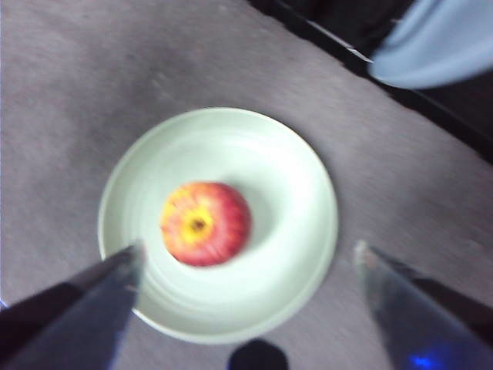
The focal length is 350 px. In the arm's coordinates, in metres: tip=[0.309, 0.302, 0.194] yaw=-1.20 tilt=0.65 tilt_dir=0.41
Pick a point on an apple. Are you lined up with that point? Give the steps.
Apple: pixel (205, 223)
Spot straight below the gripper: (255, 269)
Offset right in the picture ≈ -0.036 m
Offset up in the picture ≈ 0.029 m
Picture right, in the arm's axes = (cos(yaw), sin(yaw)) = (cos(-1.20), sin(-1.20)) = (0.362, -0.932)
Picture up, in the arm's axes = (-sin(yaw), cos(yaw)) = (0.932, 0.362)
Move = offset right × picture right + offset up × picture up = -0.036 × (0.362, -0.932) + 0.029 × (0.932, 0.362) = (0.014, 0.044) m
Goal = tip + move = (0.309, 0.302) + (0.014, 0.044) = (0.323, 0.346) m
Length of the move = √(0.014² + 0.044²) = 0.046 m
Lined up (within 0.02 m)? 0.046 ≥ 0.02, so no
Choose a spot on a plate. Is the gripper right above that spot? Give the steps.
Plate: pixel (284, 185)
Spot straight below the gripper: (255, 269)
Offset right in the picture ≈ 0.025 m
Offset up in the picture ≈ 0.074 m
Picture right, in the arm's axes = (cos(yaw), sin(yaw)) = (cos(-1.20), sin(-1.20)) = (0.362, -0.932)
Picture up, in the arm's axes = (-sin(yaw), cos(yaw)) = (0.932, 0.362)
Move = offset right × picture right + offset up × picture up = 0.025 × (0.362, -0.932) + 0.074 × (0.932, 0.362) = (0.078, 0.003) m
Goal = tip + move = (0.309, 0.302) + (0.078, 0.003) = (0.387, 0.305) m
Length of the move = √(0.078² + 0.003²) = 0.078 m
Lined up (within 0.02 m)? 0.078 ≥ 0.02, so no
